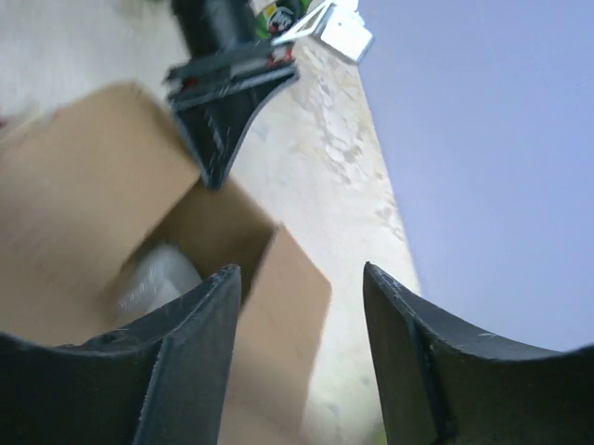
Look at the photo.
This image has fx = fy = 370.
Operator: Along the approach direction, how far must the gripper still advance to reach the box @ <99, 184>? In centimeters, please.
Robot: ~9.4 centimeters
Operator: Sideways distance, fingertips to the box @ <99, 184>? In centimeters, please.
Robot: 13.5 centimeters to the left
